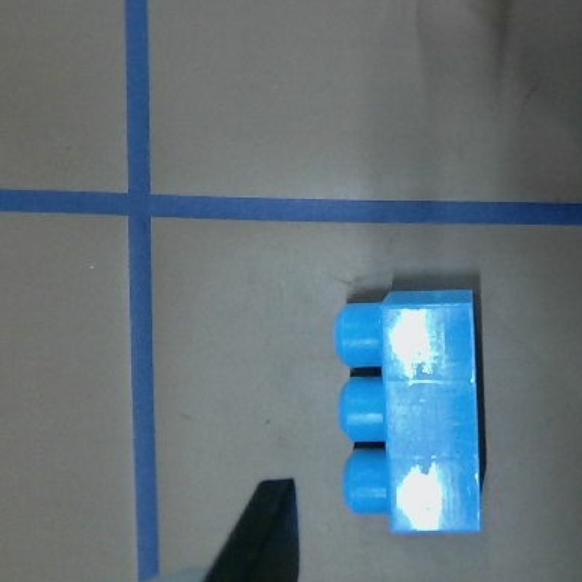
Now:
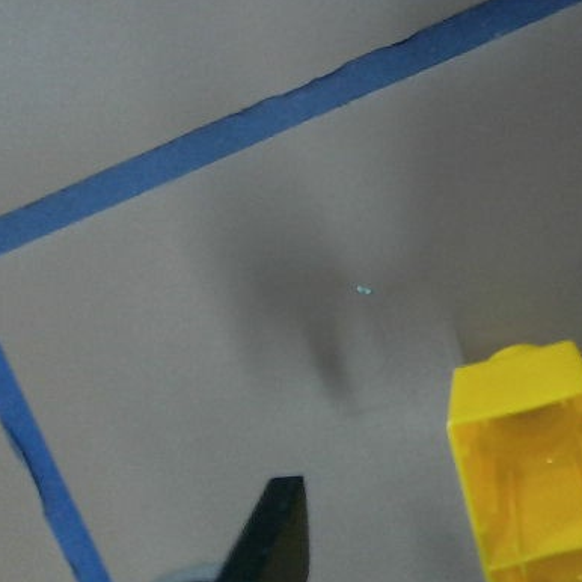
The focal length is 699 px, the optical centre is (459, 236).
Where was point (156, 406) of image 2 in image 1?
out of view
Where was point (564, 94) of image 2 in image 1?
out of view
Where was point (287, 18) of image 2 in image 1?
out of view
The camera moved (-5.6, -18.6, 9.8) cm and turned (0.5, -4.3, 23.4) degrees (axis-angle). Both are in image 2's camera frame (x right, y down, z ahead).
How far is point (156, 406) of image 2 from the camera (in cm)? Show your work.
In image 1: out of view, so can't triangulate
Depth ≈ 19.7 cm
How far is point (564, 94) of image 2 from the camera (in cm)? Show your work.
In image 1: out of view, so can't triangulate
Depth ≈ 18.4 cm
